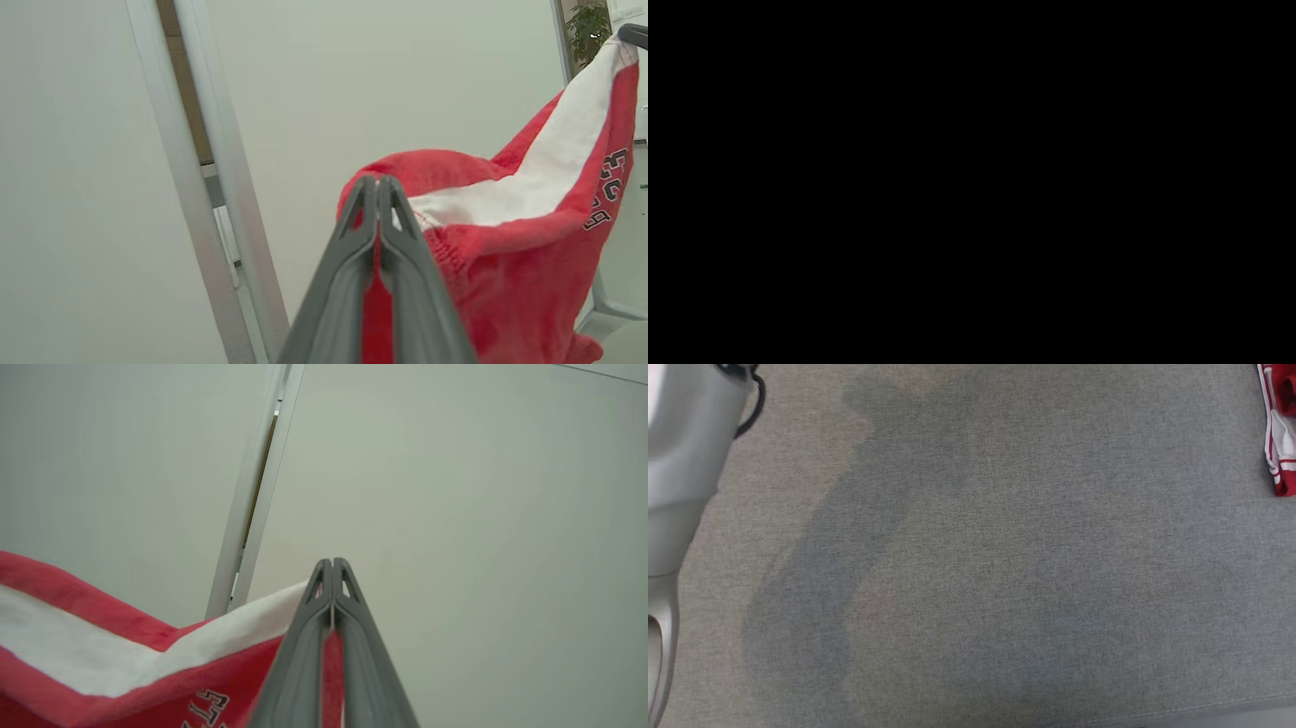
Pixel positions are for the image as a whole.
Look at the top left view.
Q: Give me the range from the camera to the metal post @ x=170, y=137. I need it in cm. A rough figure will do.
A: 43 cm.
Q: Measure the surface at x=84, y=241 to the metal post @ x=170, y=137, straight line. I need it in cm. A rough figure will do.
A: 14 cm.
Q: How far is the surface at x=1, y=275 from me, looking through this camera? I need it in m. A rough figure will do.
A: 0.36 m.
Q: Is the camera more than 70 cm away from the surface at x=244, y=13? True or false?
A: False.
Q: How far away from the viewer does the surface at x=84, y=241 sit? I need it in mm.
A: 394 mm.
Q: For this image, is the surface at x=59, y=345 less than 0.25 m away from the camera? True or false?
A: False.
